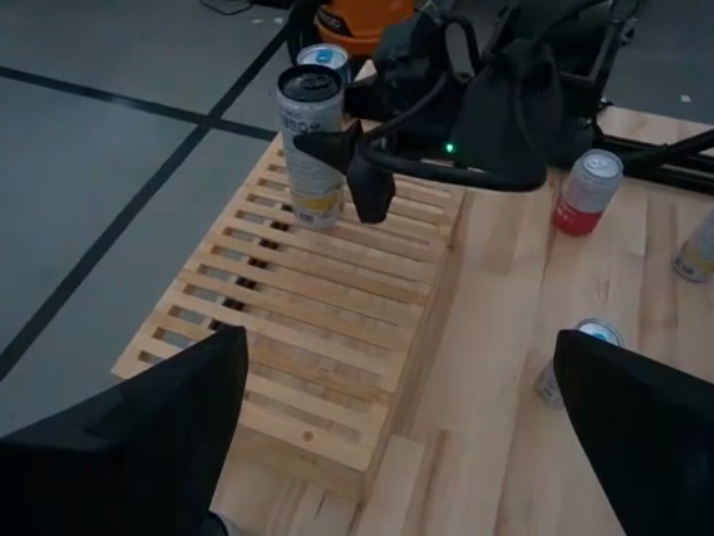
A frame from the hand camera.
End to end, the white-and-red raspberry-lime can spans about five inches.
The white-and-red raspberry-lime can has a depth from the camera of twenty-five inches.
